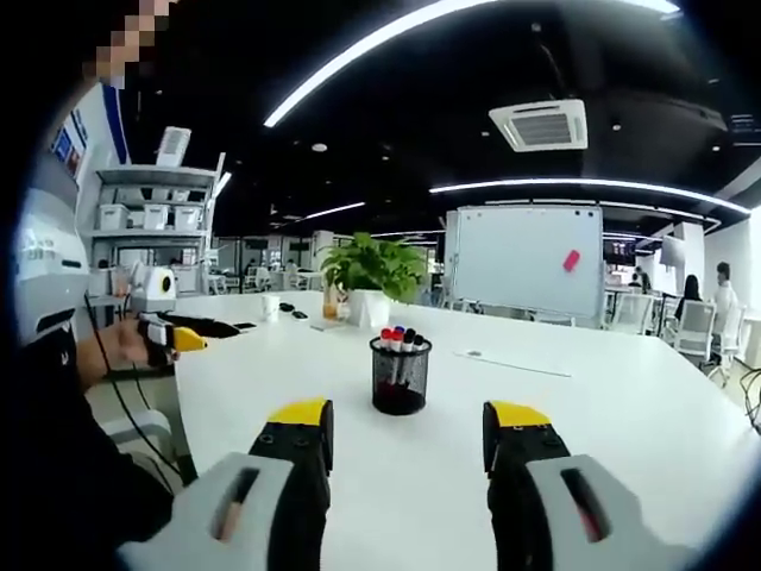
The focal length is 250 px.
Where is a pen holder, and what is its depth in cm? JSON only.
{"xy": [400, 374], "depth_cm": 31.9}
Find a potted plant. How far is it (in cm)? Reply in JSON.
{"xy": [376, 270], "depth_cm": 78.8}
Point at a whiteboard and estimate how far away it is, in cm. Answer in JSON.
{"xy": [514, 249], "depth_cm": 130.0}
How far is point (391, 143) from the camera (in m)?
2.898
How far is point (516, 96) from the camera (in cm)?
163.3
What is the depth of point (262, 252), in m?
5.245
